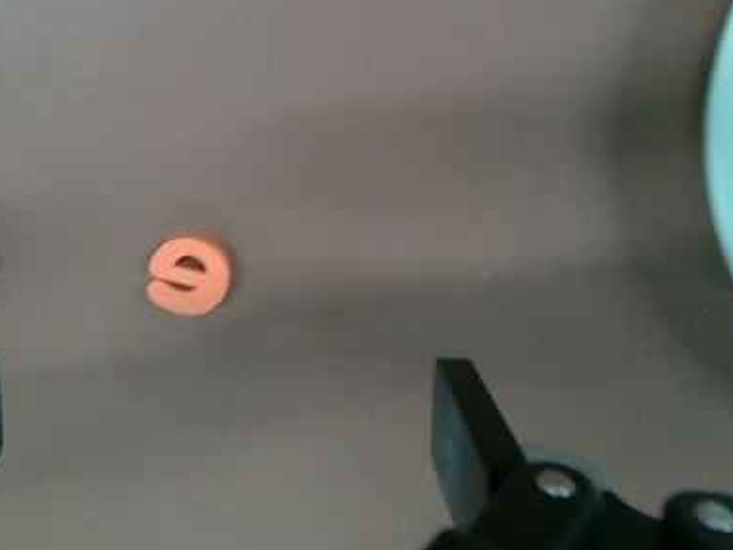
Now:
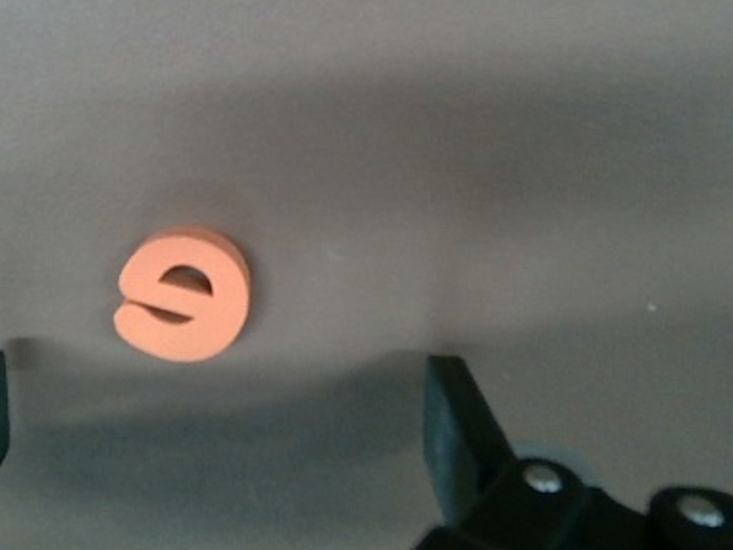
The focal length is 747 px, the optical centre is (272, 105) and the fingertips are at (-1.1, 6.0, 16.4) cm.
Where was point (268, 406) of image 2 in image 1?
[245, 343]
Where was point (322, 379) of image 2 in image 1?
[276, 326]
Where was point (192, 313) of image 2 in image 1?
[194, 285]
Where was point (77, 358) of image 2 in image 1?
[126, 316]
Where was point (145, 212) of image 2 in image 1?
[165, 222]
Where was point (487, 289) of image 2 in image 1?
[377, 265]
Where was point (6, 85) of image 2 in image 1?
[78, 147]
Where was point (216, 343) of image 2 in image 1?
[210, 303]
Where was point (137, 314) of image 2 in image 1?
[161, 286]
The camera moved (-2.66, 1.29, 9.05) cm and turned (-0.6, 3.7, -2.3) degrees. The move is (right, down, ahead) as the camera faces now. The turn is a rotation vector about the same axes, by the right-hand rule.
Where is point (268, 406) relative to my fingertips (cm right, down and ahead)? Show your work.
In image 1: (245, 343)
Lens distortion: small
Corrected for the turn = (245, 343) rotated by (0.6, -3.7, 2.3) degrees = (187, 333)
Disparity in x = 187 - 268 = -81 px
Pixels from centre = 187 - 272 = -85 px
Depth = (focal length · move right - pixels from centre · move ahead) / disparity = (747 · (-2.66) - (-85) · 9.05) / (-81) = (-1987.02 - (-769.25)) / (-81) = -1217.77 / (-81) = 15.0 cm
Right of the camera = (x - centre x) · depth / focal length = (268 - 272) · 15.0 / 747 = -0.1 cm
Down from the camera = (y - centre y) · depth / focal length = (406 - 105) · 15.0 / 747 = 6.0 cm
From the fingertips = (right, down, depth) - fingertips = (-0.1, 6.0, 15.0) - (-1.1, 6.0, 16.4) = (1.0, 0.0, -1.4) cm
If I closed now, would that point be between the fingertips? yes
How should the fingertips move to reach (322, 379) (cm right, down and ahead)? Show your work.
In image 1: (276, 326)
Lens distortion: small
Corrected for the turn = (276, 326) rotated by (0.6, -3.7, 2.3) degrees = (219, 317)
Disparity in x = 219 - 322 = -103 px
Pixels from centre = 219 - 272 = -53 px
Depth = (focal length · move right - pixels from centre · move ahead) / disparity = (747 · (-2.66) - (-53) · 9.05) / (-103) = (-1987.02 - (-479.65)) / (-103) = -1507.37 / (-103) = 14.6 cm
Right of the camera = (x - centre x) · depth / focal length = (322 - 272) · 14.6 / 747 = 1.0 cm
Down from the camera = (y - centre y) · depth / focal length = (379 - 105) · 14.6 / 747 = 5.4 cm
From the fingertips = (right, down, depth) - fingertips = (1.0, 5.4, 14.6) - (-1.1, 6.0, 16.4) = (2.1, -0.6, -1.8) cm
If I closed now, would that point be between the fingertips? maybe
